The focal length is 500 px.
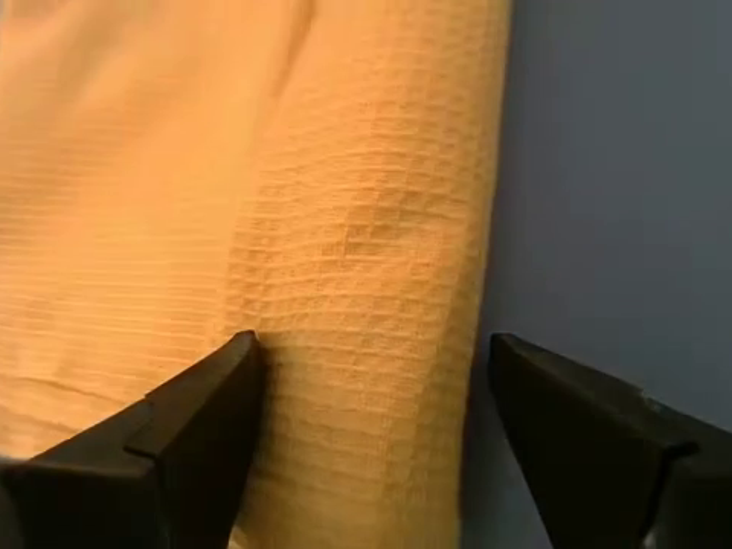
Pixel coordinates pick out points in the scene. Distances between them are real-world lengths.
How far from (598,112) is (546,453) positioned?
82 mm

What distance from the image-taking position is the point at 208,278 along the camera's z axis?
0.403ft

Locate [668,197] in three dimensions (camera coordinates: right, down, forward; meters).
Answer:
(0.066, -0.017, 0.113)

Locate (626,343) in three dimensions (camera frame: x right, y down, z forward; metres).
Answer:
(0.054, 0.015, 0.107)

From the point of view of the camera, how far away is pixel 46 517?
36 millimetres

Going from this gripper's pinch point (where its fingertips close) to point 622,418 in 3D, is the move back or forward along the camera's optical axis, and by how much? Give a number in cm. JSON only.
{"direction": "back", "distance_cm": 4.0}

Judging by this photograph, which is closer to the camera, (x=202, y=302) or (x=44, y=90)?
(x=202, y=302)

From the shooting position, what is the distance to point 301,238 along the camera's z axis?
10.8 cm

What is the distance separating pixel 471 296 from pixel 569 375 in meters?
0.025

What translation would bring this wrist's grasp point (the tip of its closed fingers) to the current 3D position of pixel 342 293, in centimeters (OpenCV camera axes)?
(-0.7, -1.6, -0.9)

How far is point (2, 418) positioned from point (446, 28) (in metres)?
0.154

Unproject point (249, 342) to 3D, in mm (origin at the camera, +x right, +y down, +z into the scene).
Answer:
(-23, 13, 96)

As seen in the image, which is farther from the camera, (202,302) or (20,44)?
(20,44)

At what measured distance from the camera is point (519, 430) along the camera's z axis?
0.312 ft

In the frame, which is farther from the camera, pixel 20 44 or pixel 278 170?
pixel 20 44

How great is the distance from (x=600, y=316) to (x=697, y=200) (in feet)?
0.107

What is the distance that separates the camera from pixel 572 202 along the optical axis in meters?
0.118

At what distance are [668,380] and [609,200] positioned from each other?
0.041 meters

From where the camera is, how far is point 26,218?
0.482ft

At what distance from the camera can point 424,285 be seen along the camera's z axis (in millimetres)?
99

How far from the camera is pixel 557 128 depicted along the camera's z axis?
0.124m

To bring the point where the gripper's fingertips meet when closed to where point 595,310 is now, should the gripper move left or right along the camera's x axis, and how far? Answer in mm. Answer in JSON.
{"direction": "right", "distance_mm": 47}

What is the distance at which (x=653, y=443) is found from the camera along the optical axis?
64 millimetres

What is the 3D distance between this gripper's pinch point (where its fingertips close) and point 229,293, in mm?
38

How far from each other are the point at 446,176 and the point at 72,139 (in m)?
0.120
